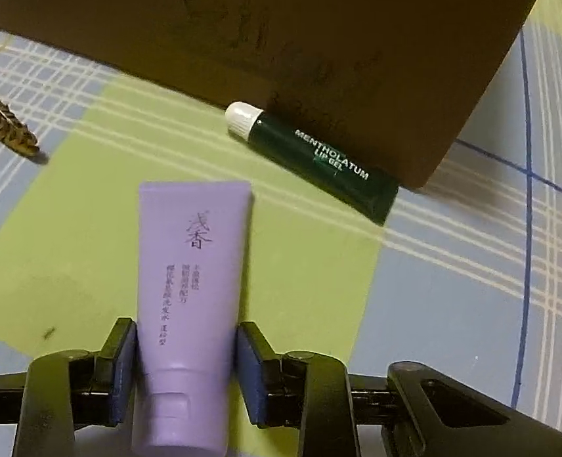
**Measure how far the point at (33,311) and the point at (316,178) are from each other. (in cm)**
Around 12.7 centimetres

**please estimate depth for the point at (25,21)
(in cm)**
Around 22.1 centimetres

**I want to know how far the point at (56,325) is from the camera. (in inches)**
Around 6.4 inches

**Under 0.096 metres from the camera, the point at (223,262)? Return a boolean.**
False

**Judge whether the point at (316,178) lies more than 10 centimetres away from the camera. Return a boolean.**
True

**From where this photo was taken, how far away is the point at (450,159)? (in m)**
Around 0.237 metres

